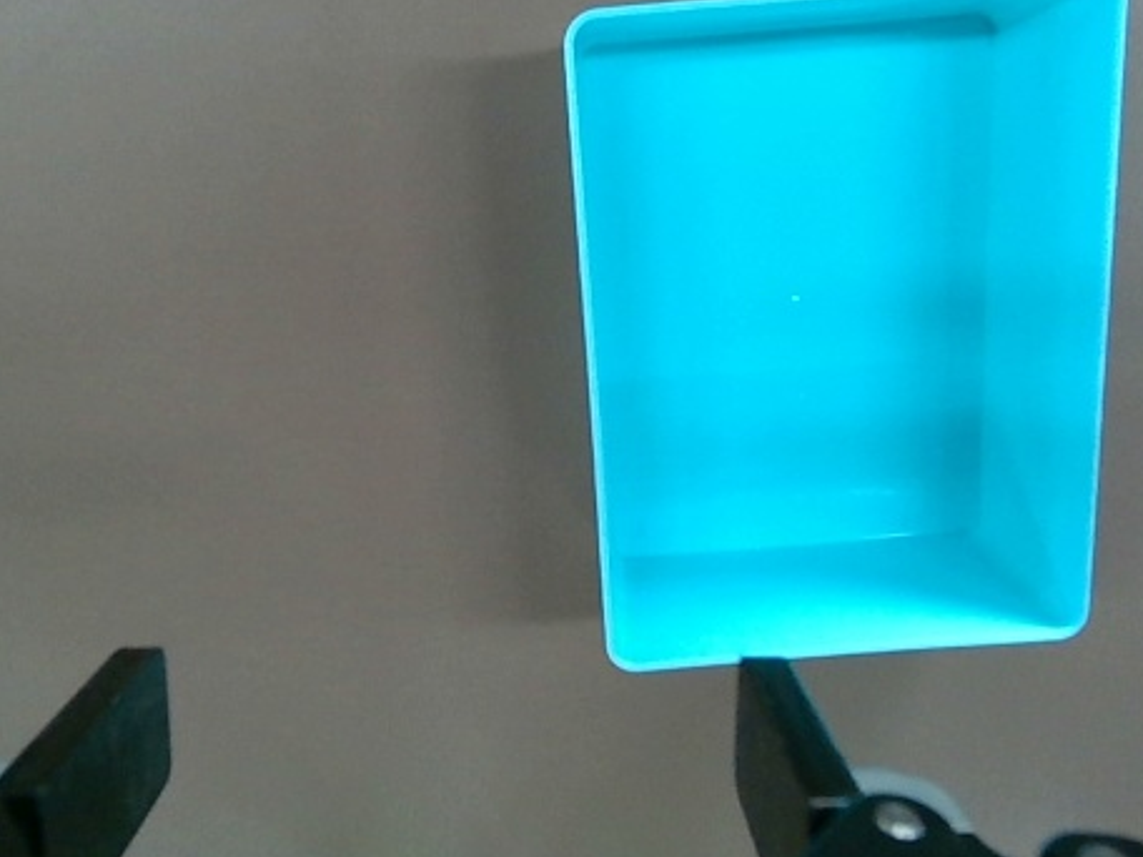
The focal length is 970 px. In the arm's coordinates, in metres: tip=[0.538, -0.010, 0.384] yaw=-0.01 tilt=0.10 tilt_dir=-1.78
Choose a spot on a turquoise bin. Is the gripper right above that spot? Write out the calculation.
Turquoise bin: pixel (845, 191)
Going straight down, the gripper lands at: (512, 277)
Error right in the picture ≈ 0.185 m
Error up in the picture ≈ 0.047 m
Picture right, in the arm's axes = (cos(yaw), sin(yaw)) = (cos(-0.01), sin(-0.01)) = (1.000, -0.010)
Picture up, in the arm's axes = (-sin(yaw), cos(yaw)) = (0.010, 1.000)
Move = error right * picture right + error up * picture up = 0.185 * (1.000, -0.010) + 0.047 * (0.010, 1.000) = (0.185, 0.045) m
Target = tip + move = (0.538, -0.010) + (0.185, 0.045) = (0.723, 0.035) m
Distance to move = sqrt(0.185^2 + 0.045^2) = 0.190 m
Lined up (within 0.02 m)? 0.190 >= 0.02, so no
